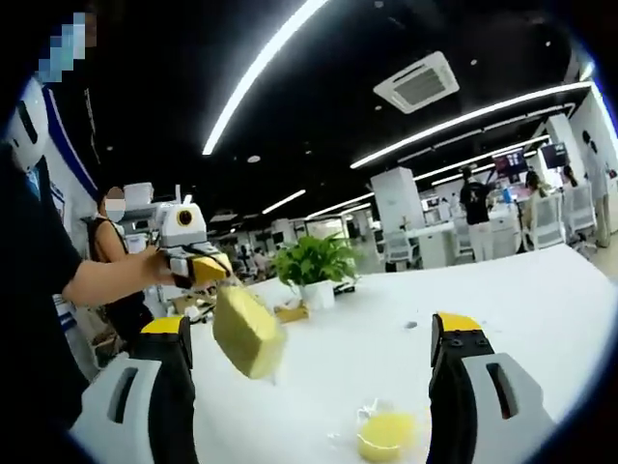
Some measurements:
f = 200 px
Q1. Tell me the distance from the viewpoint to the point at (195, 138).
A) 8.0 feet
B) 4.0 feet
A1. A) 8.0 feet

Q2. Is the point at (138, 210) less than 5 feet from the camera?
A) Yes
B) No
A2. B) No

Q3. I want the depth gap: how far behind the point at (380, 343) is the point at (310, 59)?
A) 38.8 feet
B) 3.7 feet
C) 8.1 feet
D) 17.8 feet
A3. B) 3.7 feet

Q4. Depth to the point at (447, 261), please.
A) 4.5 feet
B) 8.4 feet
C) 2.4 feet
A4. B) 8.4 feet

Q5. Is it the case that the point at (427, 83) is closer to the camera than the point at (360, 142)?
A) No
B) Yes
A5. B) Yes

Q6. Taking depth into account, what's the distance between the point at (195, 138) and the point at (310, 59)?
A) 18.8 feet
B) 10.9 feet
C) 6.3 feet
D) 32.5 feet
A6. C) 6.3 feet

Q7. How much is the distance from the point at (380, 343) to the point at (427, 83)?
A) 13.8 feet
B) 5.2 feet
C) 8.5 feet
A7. C) 8.5 feet

